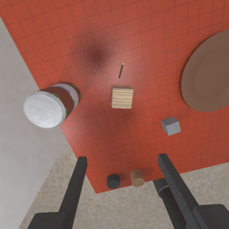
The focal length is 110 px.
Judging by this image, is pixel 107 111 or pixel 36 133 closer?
pixel 107 111

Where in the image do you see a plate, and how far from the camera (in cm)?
(210, 74), 28.6 cm

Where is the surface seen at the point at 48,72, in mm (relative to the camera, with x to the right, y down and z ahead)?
(-158, -103, 266)

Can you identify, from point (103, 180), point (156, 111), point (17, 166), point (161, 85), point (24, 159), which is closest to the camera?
point (161, 85)

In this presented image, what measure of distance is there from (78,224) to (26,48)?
2382mm

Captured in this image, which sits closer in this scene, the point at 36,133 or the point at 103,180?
the point at 103,180

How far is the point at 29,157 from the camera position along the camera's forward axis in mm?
554

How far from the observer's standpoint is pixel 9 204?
1.383 feet

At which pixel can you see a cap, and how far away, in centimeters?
(113, 181), 39.7 centimeters

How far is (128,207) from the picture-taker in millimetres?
1609

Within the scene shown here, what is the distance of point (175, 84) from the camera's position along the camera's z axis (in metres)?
0.295

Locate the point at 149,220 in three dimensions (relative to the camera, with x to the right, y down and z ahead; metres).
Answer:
(0.584, 1.742, 1.799)

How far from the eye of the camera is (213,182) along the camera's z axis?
1504 mm

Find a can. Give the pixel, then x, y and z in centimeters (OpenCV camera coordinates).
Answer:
[51,104], at (-9.8, -1.5, 17.4)

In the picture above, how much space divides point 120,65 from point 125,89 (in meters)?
0.068

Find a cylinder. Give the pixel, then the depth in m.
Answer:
[137,178], 0.379 m

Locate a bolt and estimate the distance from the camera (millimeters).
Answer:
(120,73), 270 millimeters

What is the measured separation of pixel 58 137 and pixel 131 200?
1.426 meters

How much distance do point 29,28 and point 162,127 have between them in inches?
16.29

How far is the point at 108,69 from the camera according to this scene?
0.889 feet

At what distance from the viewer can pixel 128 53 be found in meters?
0.260

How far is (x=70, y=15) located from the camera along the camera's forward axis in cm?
22.6

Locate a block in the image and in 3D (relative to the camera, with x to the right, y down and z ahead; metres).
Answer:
(122, 96), at (0.018, -0.041, 0.252)
